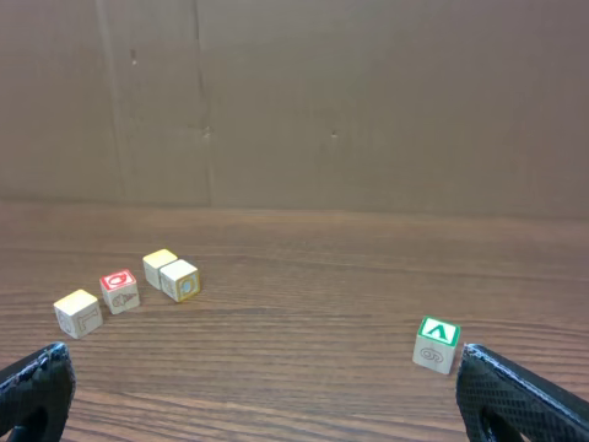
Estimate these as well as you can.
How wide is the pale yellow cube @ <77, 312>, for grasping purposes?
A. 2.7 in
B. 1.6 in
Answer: B. 1.6 in
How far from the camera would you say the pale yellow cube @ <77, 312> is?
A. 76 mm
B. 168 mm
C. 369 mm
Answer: C. 369 mm
